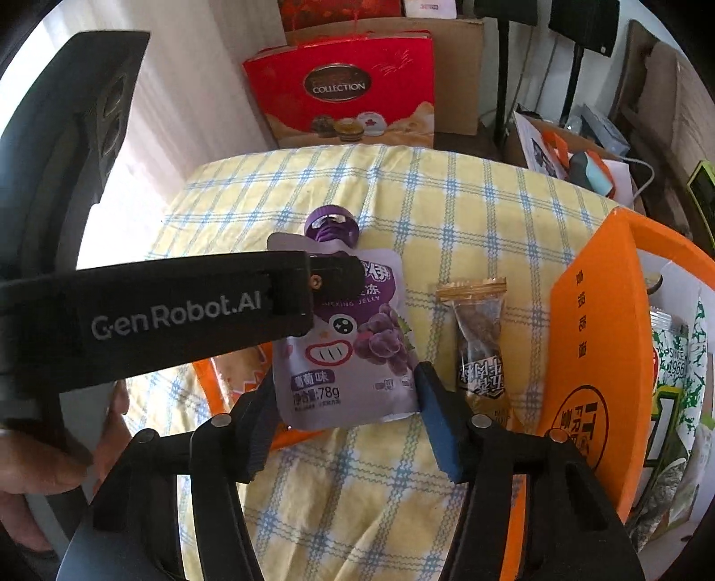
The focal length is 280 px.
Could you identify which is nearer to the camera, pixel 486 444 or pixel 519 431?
pixel 486 444

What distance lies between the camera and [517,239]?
6.05 inches

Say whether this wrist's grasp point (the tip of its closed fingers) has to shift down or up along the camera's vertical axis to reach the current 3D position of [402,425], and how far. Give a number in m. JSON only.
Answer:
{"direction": "down", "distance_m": 0.025}

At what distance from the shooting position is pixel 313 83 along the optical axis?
1.198ft

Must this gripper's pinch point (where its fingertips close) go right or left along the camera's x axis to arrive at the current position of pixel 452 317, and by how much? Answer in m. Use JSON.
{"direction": "right", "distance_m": 0.053}

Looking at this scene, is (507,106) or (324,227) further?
(507,106)

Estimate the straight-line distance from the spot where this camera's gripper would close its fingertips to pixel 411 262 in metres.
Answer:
0.073

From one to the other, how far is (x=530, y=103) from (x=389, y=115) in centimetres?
60.3

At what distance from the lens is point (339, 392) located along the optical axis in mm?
102

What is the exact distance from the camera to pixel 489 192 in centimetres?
17.3

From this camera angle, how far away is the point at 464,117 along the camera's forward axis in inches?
17.26

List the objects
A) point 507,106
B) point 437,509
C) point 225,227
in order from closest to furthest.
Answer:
point 437,509
point 225,227
point 507,106

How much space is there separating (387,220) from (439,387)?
4.55 inches

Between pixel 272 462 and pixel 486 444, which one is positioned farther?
pixel 272 462

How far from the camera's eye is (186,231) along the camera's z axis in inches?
8.52

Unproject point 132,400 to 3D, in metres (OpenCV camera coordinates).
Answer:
(-0.165, 0.078, 0.149)

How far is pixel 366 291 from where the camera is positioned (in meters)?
0.126

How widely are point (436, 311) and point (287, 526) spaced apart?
140 mm

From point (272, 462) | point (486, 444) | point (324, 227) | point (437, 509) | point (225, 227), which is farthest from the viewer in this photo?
point (225, 227)

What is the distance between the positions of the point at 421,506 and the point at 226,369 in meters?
0.124

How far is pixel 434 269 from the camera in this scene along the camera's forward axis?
15.5 centimetres

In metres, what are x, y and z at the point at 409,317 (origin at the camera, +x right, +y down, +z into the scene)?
(0.031, 0.011, 0.144)

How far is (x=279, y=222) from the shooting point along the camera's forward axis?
190mm

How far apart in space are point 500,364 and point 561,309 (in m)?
0.050

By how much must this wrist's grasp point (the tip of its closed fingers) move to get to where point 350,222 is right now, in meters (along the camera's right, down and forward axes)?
(-0.001, -0.080, 0.027)

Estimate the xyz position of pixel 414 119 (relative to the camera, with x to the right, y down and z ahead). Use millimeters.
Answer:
(113, -310, 400)
